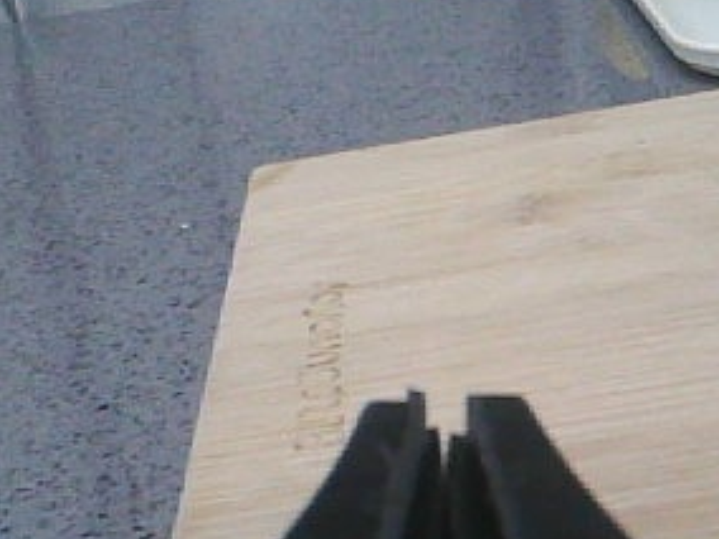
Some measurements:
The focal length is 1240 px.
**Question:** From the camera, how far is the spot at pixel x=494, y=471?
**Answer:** Roughly 10.3 cm.

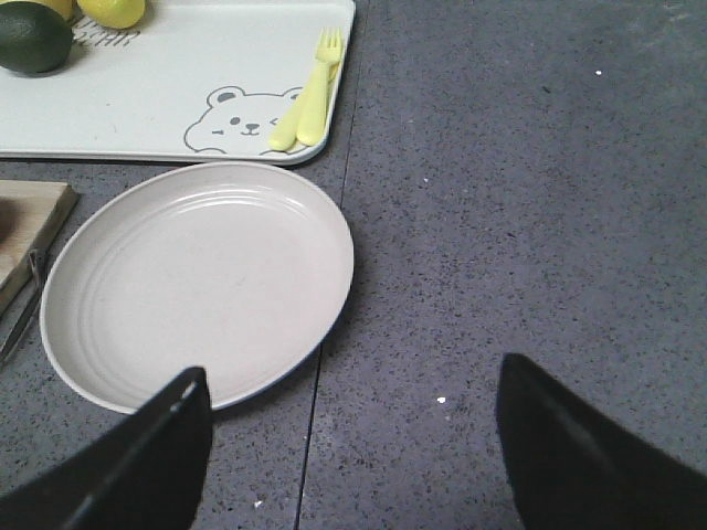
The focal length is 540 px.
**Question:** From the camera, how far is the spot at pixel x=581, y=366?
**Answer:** Roughly 31.5 cm.

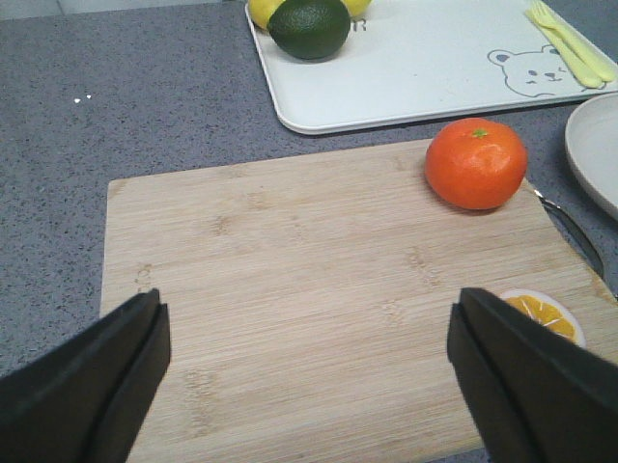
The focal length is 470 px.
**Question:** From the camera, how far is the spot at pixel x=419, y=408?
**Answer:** Roughly 26.4 cm.

